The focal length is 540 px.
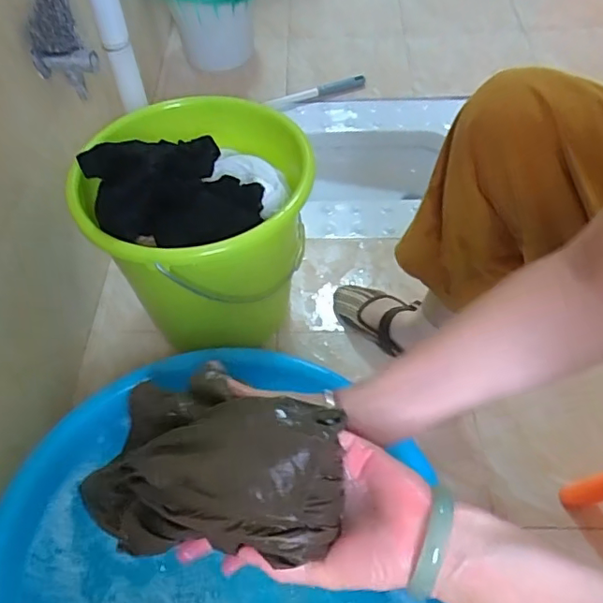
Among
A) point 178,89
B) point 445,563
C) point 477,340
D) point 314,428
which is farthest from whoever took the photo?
point 178,89

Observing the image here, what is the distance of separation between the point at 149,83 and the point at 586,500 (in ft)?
4.133

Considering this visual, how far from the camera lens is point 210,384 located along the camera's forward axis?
45.4 cm

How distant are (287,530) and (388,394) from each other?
0.130 m

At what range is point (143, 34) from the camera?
3.865 feet

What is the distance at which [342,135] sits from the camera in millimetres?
1228

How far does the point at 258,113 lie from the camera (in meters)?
0.791

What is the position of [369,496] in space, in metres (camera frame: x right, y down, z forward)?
(0.044, 0.127, 0.359)

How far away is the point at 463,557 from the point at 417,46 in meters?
1.260

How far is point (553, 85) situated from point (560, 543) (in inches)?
22.05

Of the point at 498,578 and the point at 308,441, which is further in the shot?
the point at 308,441

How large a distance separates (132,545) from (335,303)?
1.889 feet

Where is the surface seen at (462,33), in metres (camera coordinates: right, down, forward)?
(0.418, -0.700, 1.421)

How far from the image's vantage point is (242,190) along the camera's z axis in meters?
0.721

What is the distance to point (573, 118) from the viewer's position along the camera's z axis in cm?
45.7

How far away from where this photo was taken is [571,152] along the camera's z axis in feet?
1.530

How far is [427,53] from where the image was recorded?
1284 millimetres

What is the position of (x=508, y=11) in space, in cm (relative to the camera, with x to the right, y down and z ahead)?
(55.4, -77.5, 146.0)

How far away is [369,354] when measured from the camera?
2.947 feet

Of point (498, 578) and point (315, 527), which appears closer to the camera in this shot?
point (498, 578)

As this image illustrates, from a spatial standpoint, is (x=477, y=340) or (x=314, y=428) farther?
(x=477, y=340)

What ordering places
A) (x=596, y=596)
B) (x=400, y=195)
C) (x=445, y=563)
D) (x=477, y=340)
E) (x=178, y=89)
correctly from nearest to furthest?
(x=596, y=596) < (x=445, y=563) < (x=477, y=340) < (x=400, y=195) < (x=178, y=89)

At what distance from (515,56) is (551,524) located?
1.115 meters
